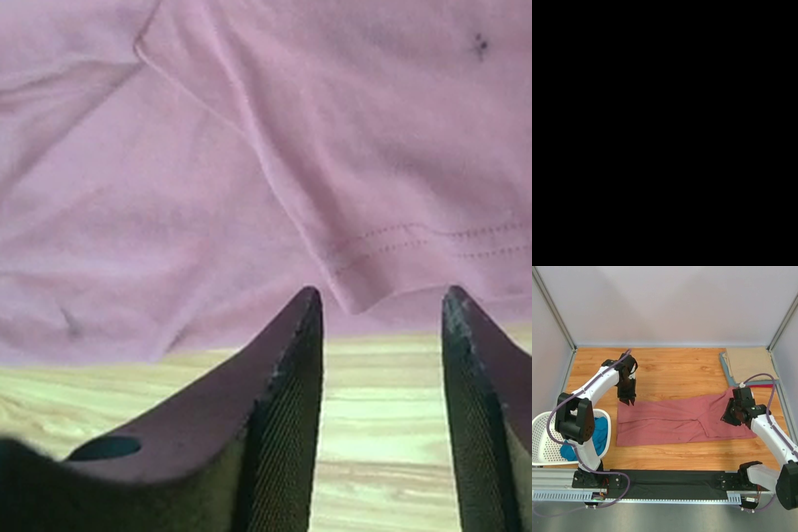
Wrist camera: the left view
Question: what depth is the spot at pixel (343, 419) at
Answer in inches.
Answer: 10.8 in, roughly.

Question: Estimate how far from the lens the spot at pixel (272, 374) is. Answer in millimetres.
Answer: Somewhere near 101 mm.

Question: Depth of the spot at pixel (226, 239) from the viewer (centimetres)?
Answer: It's roughly 26.0 cm from the lens.

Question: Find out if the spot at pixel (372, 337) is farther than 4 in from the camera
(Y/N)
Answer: Y

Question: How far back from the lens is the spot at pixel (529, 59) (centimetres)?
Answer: Looks like 18.1 cm.

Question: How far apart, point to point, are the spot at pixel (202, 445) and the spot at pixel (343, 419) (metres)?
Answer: Roughly 0.203 m.

